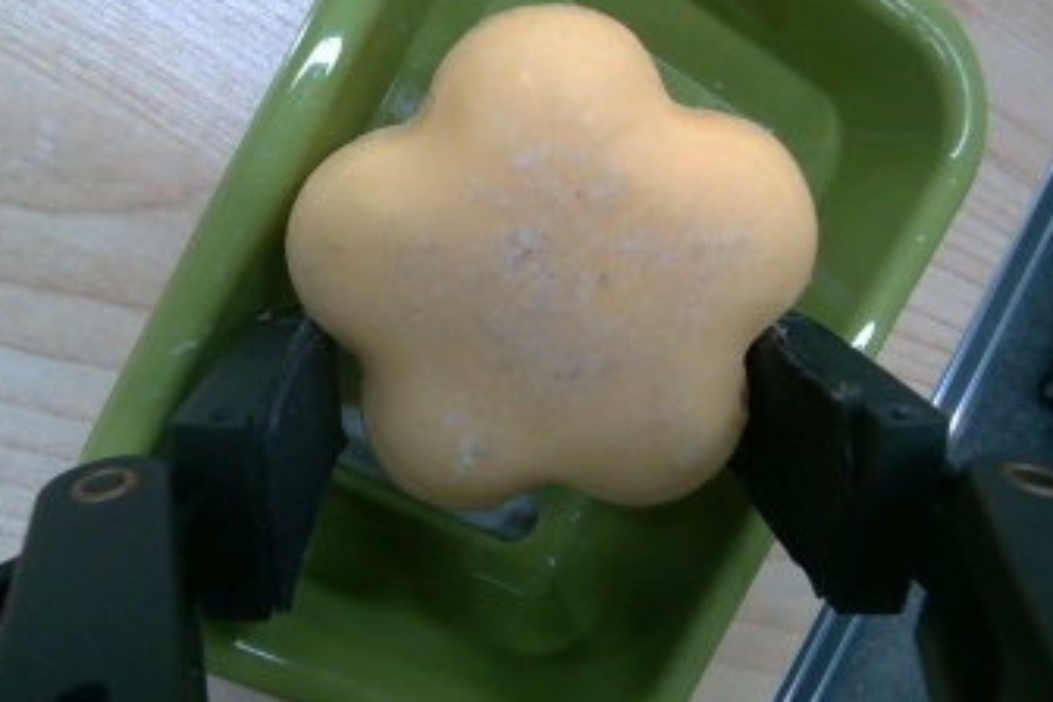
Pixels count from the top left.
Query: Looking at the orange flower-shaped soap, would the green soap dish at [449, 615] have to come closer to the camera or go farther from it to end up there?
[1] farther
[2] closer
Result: [2] closer
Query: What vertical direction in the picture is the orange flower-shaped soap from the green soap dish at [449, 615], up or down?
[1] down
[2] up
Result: [2] up
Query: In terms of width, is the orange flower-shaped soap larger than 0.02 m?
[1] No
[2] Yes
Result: [2] Yes
